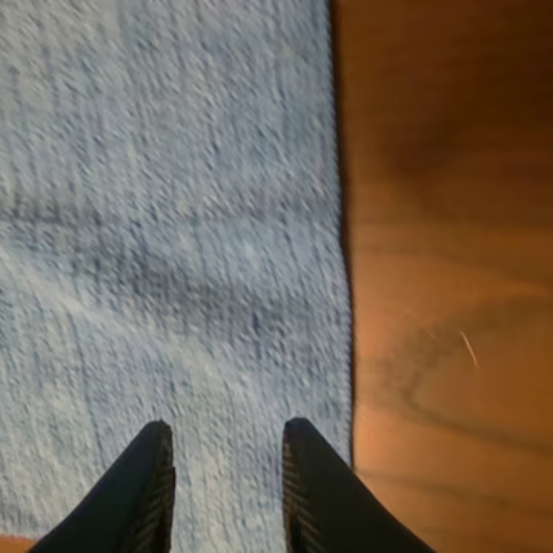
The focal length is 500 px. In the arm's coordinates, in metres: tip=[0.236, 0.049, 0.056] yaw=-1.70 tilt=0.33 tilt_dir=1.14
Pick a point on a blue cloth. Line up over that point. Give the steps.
Blue cloth: pixel (39, 269)
Spot straight below the gripper: (291, 318)
Error right in the picture ≈ -0.095 m
Error up in the picture ≈ 0.006 m
Picture right, in the arm's axes = (cos(yaw), sin(yaw)) = (cos(-1.70), sin(-1.70)) = (-0.129, -0.992)
Picture up, in the arm's axes = (-sin(yaw), cos(yaw)) = (0.992, -0.129)
Move = error right × picture right + error up × picture up = -0.095 × (-0.129, -0.992) + 0.006 × (0.992, -0.129) = (0.018, 0.093) m
New position = tip + move = (0.236, 0.049) + (0.018, 0.093) = (0.254, 0.142) m
Distance to move = √(0.018² + 0.093²) = 0.095 m
Already lined up (within 0.02 m)? 0.095 ≥ 0.02, so no
